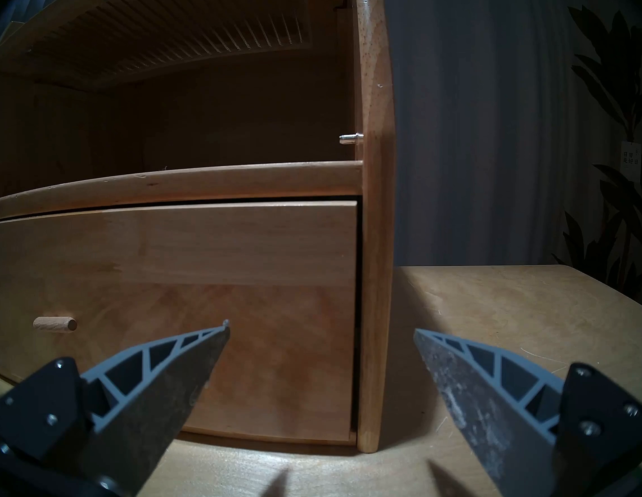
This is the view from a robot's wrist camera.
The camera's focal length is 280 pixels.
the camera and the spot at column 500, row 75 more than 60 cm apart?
Yes
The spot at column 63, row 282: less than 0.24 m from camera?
Yes
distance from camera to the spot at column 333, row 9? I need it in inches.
8.6 in
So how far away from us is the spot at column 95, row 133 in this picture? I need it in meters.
0.360 m
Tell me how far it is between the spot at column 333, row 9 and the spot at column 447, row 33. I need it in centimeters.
90.3 cm
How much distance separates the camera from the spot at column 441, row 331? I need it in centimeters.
28.9 cm
